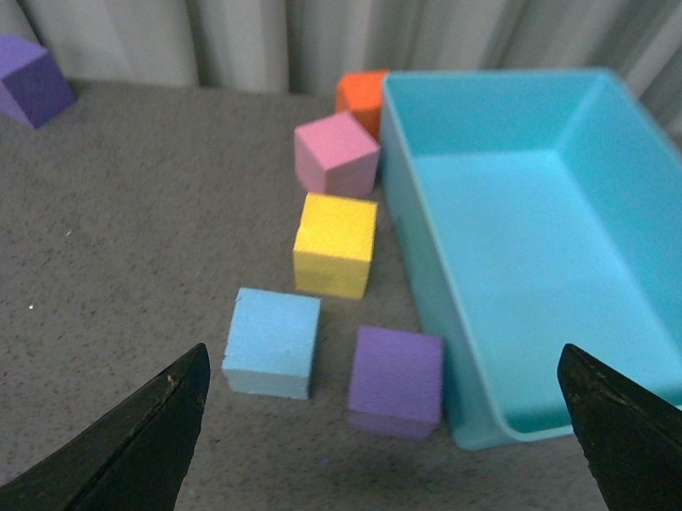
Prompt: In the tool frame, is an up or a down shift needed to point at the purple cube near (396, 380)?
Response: down

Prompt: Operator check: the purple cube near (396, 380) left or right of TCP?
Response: right

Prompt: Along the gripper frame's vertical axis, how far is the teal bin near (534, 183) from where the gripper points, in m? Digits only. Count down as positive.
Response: 0.089

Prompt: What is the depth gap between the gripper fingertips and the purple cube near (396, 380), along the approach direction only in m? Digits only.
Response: 0.122

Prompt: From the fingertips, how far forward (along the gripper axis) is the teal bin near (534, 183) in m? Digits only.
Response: 0.369

